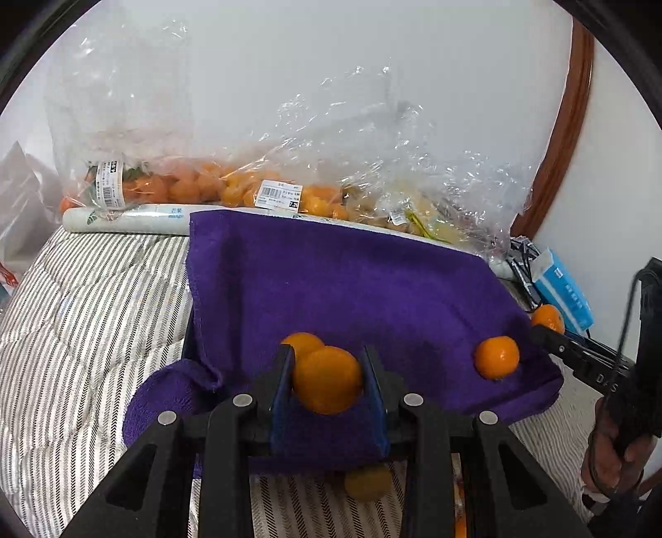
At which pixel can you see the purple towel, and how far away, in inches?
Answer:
<339, 290>, 9.1 inches
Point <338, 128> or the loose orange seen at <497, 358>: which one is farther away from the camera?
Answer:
point <338, 128>
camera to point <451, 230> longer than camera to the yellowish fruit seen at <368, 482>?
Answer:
Yes
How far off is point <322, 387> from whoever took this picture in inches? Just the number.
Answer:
3.9
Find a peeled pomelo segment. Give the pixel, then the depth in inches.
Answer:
Not in this picture
